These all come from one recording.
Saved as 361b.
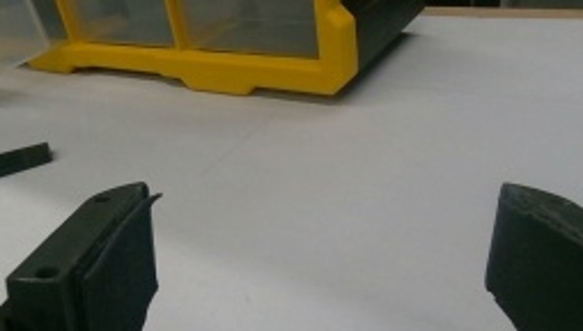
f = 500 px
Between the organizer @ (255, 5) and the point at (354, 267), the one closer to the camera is the point at (354, 267).
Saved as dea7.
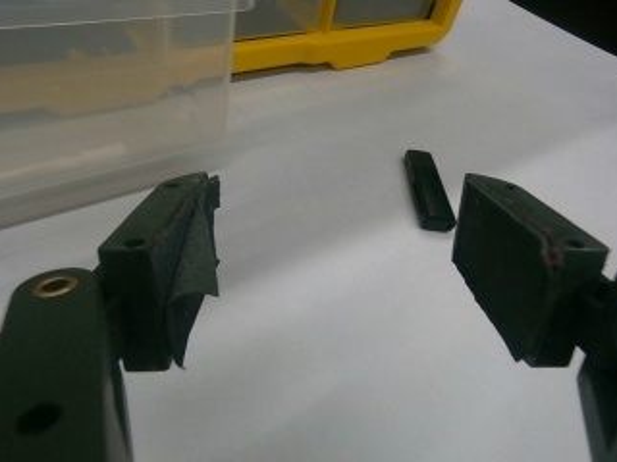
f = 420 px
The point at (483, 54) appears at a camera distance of 40.0 centimetres.
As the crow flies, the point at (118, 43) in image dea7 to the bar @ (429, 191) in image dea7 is 16.2 centimetres.
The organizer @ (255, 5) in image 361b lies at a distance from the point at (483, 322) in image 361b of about 23.1 centimetres.
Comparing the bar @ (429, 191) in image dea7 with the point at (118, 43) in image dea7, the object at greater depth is the bar @ (429, 191) in image dea7.
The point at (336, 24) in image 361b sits 28.2 centimetres from the camera.
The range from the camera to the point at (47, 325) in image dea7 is 6.3 centimetres.
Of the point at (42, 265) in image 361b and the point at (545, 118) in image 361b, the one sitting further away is the point at (545, 118) in image 361b.
